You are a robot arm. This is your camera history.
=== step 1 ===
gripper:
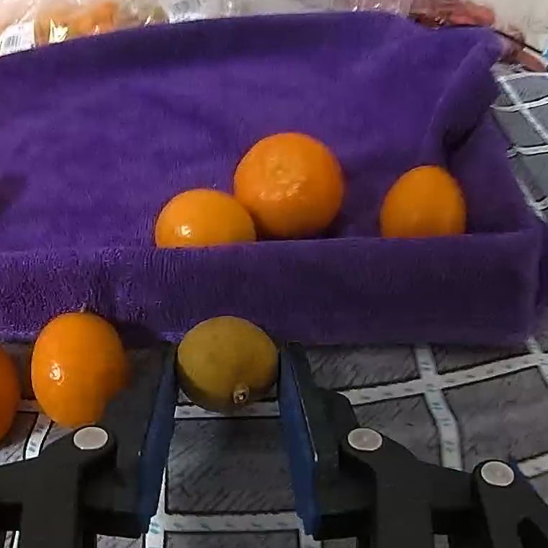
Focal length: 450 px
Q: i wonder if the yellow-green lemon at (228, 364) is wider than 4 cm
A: no
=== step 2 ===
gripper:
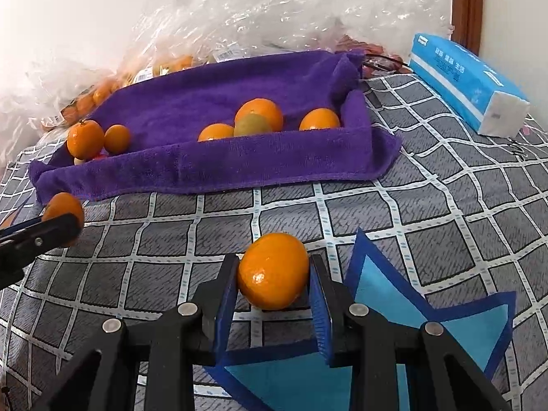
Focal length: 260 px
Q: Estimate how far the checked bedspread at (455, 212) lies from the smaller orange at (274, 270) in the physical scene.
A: 12.1 cm
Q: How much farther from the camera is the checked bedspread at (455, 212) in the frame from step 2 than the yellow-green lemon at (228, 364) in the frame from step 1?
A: 2.8 cm
